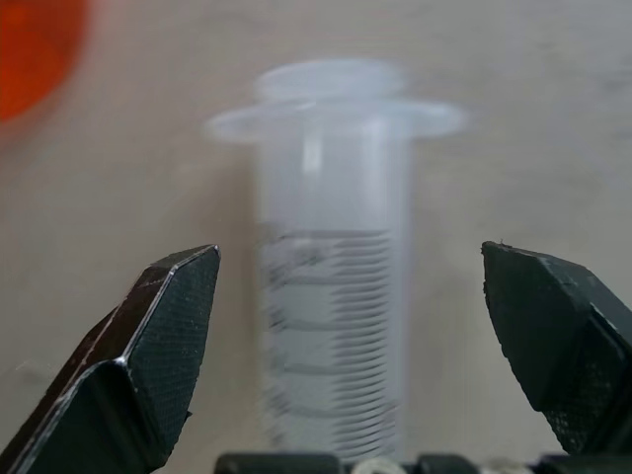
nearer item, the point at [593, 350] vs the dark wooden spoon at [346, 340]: not in the image
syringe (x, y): [330, 326]
